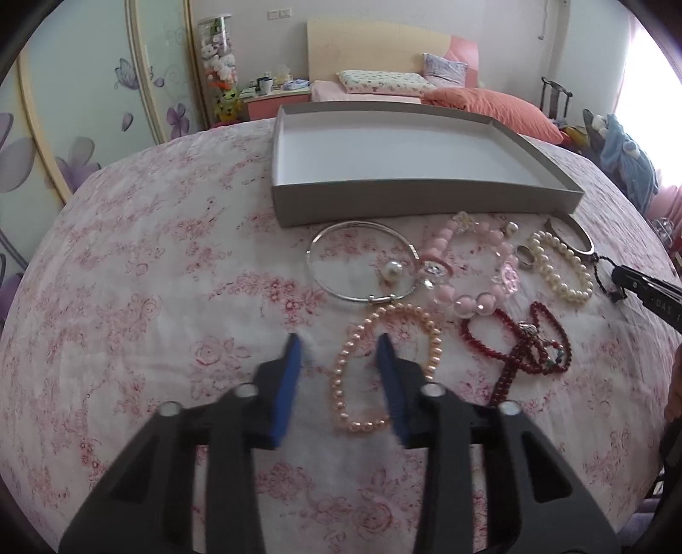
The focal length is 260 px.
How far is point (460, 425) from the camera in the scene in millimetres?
59

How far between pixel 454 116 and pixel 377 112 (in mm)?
121

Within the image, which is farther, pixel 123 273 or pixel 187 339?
pixel 123 273

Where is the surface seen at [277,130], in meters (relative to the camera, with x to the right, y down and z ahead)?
(-0.065, -0.154, 0.236)

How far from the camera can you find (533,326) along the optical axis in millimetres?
131

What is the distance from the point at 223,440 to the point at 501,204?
240mm

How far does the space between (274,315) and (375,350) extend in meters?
0.057

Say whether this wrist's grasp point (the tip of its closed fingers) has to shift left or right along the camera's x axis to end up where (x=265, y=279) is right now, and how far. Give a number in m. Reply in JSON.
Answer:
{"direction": "left", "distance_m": 0.045}

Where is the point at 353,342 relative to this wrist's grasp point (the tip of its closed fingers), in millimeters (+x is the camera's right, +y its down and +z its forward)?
(7, -2, -1)

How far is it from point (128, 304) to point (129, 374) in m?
0.054

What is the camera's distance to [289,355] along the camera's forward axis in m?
0.102

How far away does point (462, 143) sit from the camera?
0.286 metres

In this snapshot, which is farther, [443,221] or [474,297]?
[443,221]

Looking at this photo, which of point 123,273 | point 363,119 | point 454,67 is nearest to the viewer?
point 123,273

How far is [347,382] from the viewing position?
0.118 meters

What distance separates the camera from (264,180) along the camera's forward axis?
0.221 meters

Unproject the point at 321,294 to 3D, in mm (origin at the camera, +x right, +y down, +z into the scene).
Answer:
(-11, 9, 148)

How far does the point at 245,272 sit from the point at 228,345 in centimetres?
5.0

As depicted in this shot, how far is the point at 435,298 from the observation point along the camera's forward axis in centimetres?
13.9

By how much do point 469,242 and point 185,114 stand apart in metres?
1.953

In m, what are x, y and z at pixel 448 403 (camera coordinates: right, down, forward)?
(0.033, 0.039, 0.069)

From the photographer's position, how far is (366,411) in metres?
0.109

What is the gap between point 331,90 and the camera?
4.659 ft

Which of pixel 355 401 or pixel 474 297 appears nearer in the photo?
pixel 355 401

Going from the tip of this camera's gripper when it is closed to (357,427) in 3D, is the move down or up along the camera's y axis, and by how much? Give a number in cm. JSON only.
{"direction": "down", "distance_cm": 3.1}

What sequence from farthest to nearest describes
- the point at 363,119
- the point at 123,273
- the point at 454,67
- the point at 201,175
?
the point at 454,67, the point at 363,119, the point at 201,175, the point at 123,273

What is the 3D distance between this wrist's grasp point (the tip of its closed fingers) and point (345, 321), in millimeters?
14
